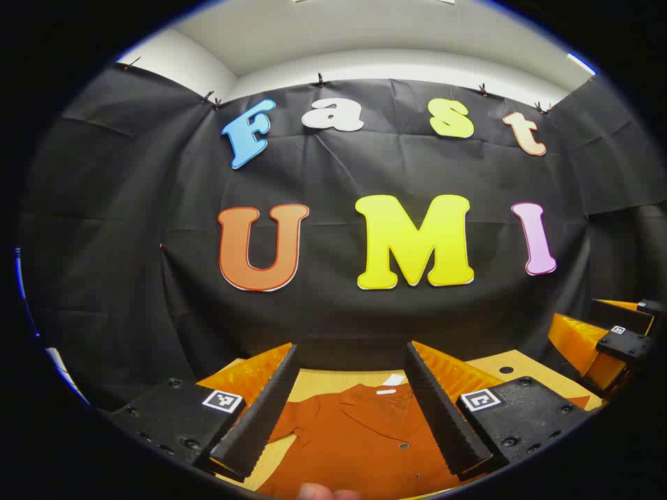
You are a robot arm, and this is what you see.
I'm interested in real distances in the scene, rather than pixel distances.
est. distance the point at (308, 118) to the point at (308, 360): 97.4 centimetres.
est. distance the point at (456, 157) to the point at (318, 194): 49.4 centimetres.
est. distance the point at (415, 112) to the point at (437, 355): 91.8 centimetres.
